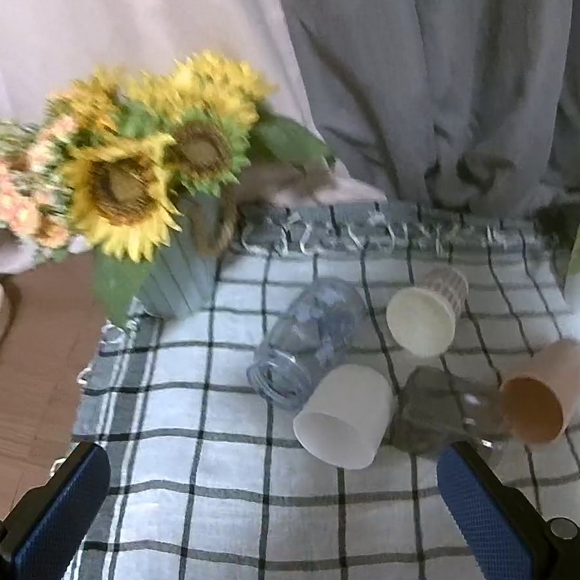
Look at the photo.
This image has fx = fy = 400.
Q: If y grows downward from the top of the photo, does the patterned paper cup seen at (424, 313) have a smaller y than the white cup seen at (344, 419)?
A: yes
Q: If the robot grabbed at the view's centre and missed the patterned paper cup seen at (424, 313), on which side of the patterned paper cup seen at (424, 313) did that attempt land, left or right?
A: left
